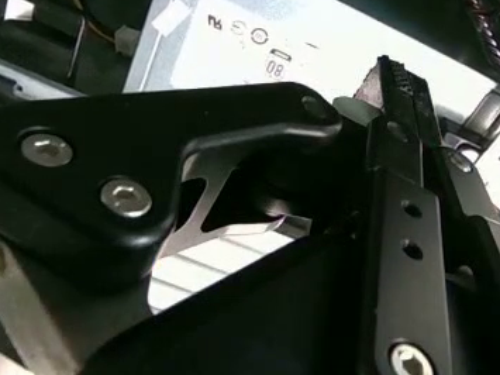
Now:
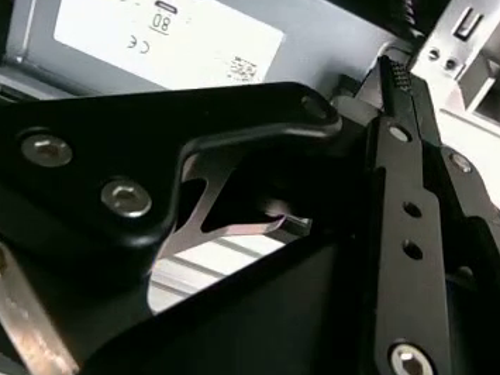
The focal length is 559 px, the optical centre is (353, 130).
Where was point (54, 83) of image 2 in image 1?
hidden
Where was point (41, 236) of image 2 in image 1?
on the gripper
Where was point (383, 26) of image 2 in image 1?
[481, 71]
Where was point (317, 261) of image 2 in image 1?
on the gripper
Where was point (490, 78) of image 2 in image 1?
out of view
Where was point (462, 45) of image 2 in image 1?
out of view
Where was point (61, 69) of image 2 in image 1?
hidden
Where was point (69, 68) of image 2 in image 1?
hidden
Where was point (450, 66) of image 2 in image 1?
out of view
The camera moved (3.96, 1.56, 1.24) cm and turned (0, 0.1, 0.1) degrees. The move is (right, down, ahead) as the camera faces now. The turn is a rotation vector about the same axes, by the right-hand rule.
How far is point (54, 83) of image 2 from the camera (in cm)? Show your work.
Same point in image 1: hidden, so can't triangulate
Depth ~ 21.8 cm
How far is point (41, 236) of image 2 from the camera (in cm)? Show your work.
Same point in image 1: it moves with the camera, so can't triangulate
Depth ~ 6.9 cm
